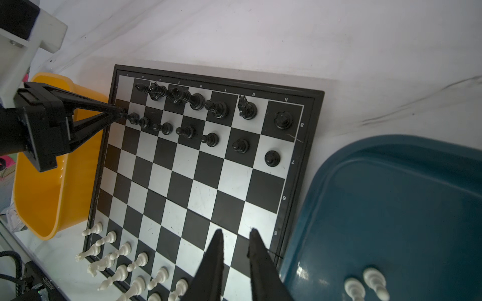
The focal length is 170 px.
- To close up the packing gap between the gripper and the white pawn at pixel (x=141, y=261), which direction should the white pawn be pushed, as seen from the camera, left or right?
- right
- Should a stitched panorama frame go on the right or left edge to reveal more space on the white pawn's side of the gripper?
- left
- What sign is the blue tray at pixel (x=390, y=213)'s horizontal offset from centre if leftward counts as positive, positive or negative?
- negative
